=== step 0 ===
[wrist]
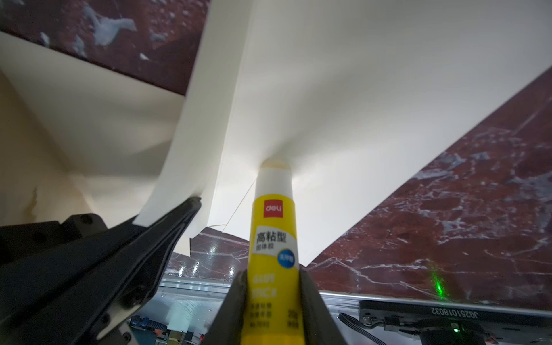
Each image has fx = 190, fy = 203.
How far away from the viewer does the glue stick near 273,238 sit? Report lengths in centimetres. 9.0 centimetres
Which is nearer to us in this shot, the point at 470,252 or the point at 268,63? The point at 268,63
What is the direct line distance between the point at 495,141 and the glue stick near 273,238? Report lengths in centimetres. 11.7 centimetres
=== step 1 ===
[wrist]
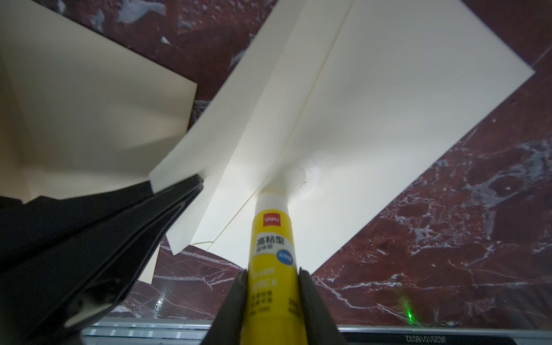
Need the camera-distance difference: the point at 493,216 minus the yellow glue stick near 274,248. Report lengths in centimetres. 5.0 centimetres
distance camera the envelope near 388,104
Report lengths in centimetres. 10.9 centimetres
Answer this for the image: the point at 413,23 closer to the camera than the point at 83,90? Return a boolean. True
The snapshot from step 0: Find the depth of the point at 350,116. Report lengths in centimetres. 9.8 centimetres
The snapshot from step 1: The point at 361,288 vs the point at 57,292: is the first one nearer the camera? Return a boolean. False
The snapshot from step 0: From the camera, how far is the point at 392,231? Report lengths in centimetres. 15.5 centimetres
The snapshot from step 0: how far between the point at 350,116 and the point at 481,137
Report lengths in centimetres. 6.3 centimetres
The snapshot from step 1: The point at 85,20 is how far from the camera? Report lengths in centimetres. 9.9 centimetres
